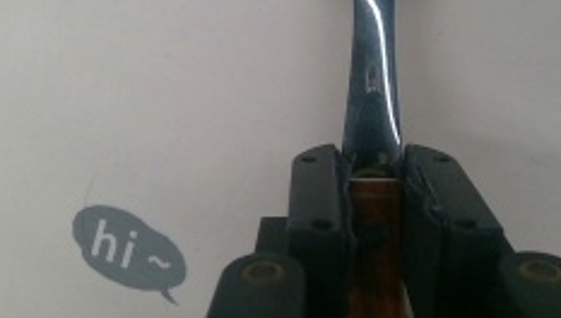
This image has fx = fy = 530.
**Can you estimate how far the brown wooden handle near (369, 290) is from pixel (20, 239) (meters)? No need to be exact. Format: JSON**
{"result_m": 0.10}

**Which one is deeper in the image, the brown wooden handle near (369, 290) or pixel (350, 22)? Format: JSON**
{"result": "pixel (350, 22)"}

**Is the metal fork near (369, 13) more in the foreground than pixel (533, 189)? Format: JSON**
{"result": true}

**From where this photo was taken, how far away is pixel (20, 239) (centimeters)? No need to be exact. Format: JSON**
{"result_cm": 15}

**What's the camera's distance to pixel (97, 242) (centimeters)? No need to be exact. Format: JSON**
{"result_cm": 14}

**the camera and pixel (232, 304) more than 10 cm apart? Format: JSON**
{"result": false}

